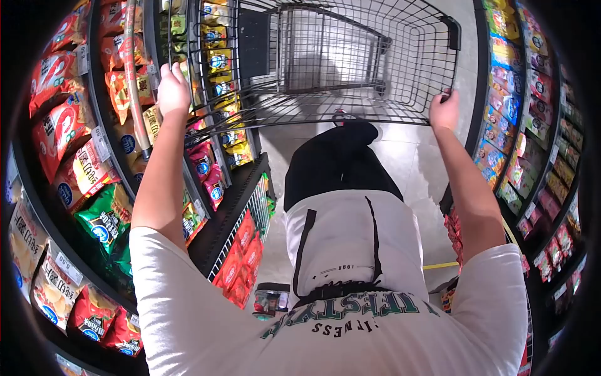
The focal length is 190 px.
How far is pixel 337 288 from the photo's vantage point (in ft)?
1.05

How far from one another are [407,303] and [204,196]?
0.80 m

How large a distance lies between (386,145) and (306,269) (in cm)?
102.0

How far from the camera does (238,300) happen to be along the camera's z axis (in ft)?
2.54

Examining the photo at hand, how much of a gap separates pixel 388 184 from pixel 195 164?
73.1 centimetres

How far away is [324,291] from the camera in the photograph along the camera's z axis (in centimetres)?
32.4

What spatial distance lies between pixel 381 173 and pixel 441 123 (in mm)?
320

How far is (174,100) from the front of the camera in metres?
0.28

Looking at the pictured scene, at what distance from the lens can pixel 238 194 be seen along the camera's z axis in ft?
3.13

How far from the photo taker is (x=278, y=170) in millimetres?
1387

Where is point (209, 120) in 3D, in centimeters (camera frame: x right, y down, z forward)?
(-39.3, -32.7, 72.0)

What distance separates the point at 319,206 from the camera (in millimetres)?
510

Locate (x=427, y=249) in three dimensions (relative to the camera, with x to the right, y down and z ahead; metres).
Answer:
(1.276, 0.531, 1.566)

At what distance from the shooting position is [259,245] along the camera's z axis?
104.8 cm

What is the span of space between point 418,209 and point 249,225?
1.28 metres

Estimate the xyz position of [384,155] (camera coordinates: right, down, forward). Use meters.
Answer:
(0.546, -0.262, 1.137)

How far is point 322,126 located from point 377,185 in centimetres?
69.3

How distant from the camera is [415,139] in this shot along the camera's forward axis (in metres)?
1.07
